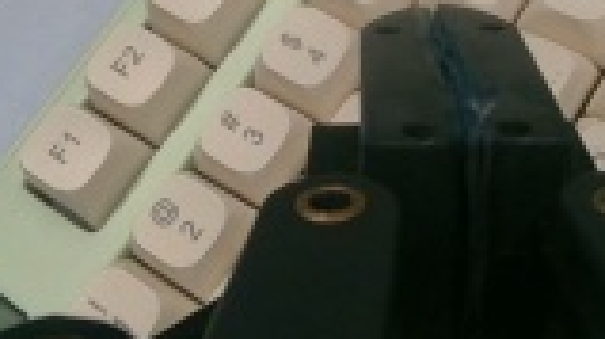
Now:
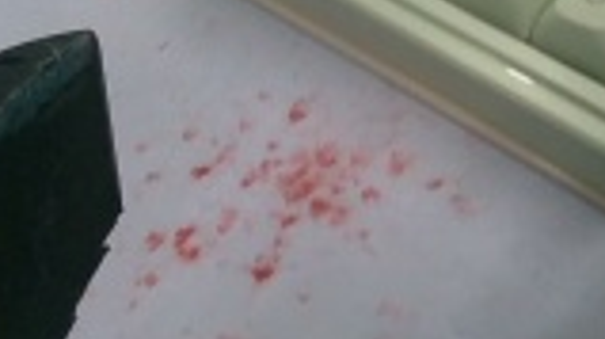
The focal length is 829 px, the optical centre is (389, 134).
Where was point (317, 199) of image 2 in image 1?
out of view
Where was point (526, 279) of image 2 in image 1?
out of view
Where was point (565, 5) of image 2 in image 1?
out of view
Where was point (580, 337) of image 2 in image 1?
out of view
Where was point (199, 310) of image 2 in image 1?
out of view
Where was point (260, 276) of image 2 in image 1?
out of view
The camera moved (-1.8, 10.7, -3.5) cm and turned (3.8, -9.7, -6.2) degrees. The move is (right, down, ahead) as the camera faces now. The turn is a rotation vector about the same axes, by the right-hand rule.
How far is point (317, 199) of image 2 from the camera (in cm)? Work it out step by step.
In image 1: out of view, so can't triangulate
Depth ~ 16.4 cm
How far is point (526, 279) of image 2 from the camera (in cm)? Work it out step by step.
In image 1: out of view, so can't triangulate
Depth ~ 14.1 cm
